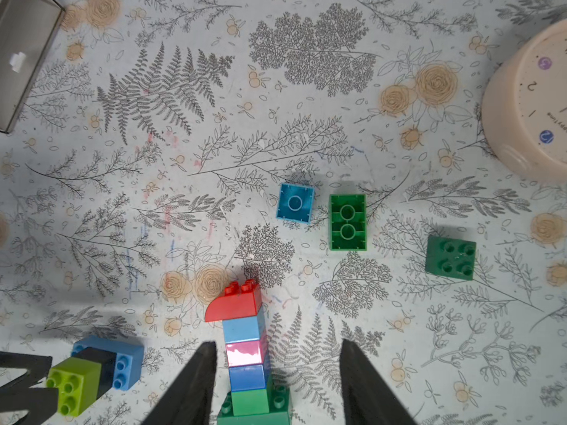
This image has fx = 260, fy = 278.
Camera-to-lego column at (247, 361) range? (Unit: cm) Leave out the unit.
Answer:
22.4
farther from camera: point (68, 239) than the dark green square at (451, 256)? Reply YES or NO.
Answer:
YES
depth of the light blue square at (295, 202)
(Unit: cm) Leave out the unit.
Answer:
23.9
